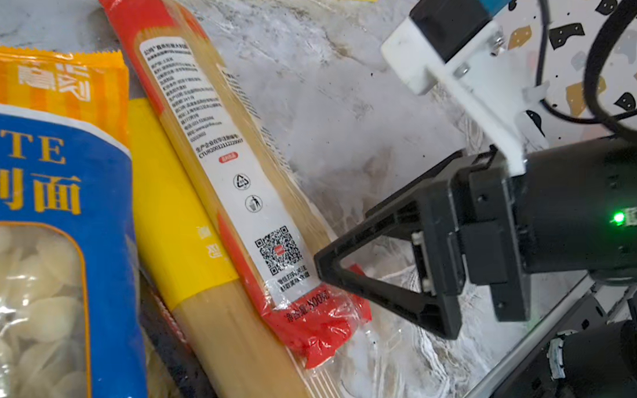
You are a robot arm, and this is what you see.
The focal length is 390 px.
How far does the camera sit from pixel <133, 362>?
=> 0.133 m
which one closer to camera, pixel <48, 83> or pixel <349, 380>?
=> pixel <48, 83>
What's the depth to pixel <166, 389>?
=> 0.171 m
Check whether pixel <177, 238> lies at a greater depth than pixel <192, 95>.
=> no
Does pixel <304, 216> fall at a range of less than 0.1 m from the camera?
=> no
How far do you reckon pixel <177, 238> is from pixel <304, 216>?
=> 0.079 m
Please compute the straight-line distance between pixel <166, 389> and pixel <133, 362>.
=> 0.047 m
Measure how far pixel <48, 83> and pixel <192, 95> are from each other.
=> 0.098 m
